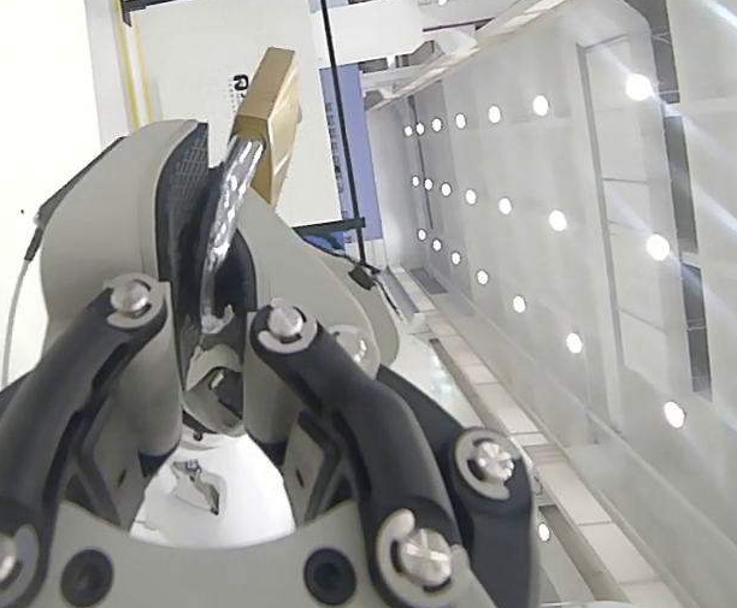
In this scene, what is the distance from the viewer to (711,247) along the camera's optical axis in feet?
15.09

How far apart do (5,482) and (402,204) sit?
6.99 metres

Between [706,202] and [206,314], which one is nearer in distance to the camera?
[206,314]

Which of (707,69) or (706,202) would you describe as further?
(706,202)

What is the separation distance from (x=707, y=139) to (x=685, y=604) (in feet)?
11.67

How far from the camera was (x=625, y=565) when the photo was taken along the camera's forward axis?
5598mm

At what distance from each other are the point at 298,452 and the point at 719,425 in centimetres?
559.6

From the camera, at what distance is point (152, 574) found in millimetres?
62

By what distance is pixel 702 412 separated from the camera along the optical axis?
5.11 meters

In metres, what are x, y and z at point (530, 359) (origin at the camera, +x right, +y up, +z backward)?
(1.647, -0.538, -6.791)

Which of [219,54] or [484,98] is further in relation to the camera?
[484,98]

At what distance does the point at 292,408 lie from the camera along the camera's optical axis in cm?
9.1

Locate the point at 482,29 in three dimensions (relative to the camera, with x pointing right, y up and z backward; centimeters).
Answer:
(109.0, 250.4, -528.9)

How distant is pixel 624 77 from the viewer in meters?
4.67

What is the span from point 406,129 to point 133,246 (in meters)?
6.83

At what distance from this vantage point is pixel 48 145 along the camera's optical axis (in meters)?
0.52

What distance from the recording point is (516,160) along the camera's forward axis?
19.782 ft

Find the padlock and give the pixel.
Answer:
(272, 104)
